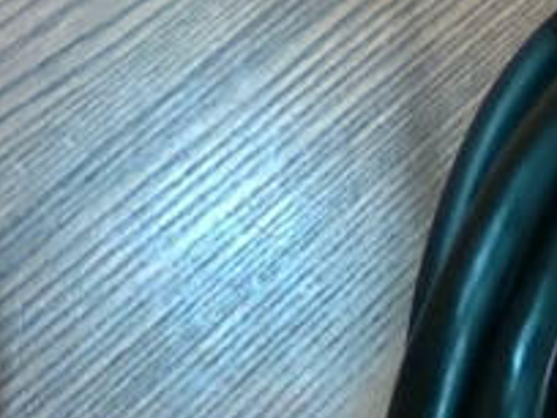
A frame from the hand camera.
Q1. The spot at 241,359 is how far from the camera, in millimetres?
A1. 227

Q2. Can you tell how far the spot at 124,400 is from the camera, in millimetres?
A2. 225

Q3. What's the depth to the spot at 498,25, in millimetres?
A3. 251

